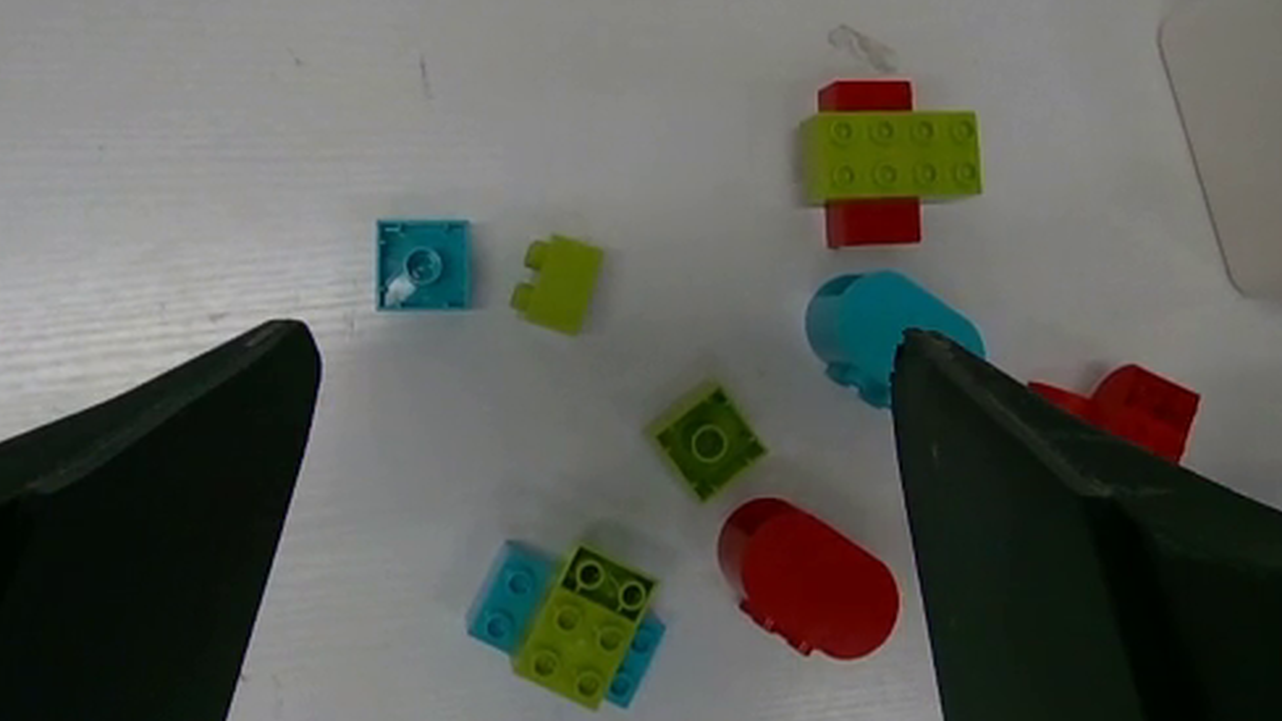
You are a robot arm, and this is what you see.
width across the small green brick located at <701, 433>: 29 mm.
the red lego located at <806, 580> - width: 40 mm.
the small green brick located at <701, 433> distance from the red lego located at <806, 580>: 63 mm.
